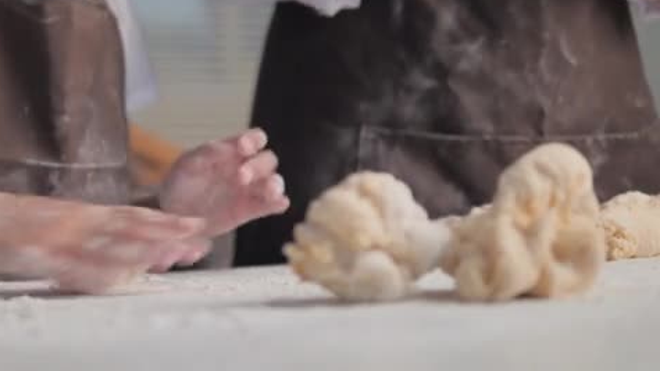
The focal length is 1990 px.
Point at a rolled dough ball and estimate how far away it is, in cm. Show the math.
Position in the image: (531, 231)
Opposite edges: (467, 298), (591, 170)
Apparent span = √((591 − 467)² + (298 − 170)²) = 178 px
True span ≈ 8.2 cm
Distance from the camera = focal length × true span ÷ apparent span = 1990 × 8.2 ÷ 178 = 91.7 cm
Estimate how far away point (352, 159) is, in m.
1.394
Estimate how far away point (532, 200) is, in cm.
91.9
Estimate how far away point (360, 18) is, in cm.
140.6
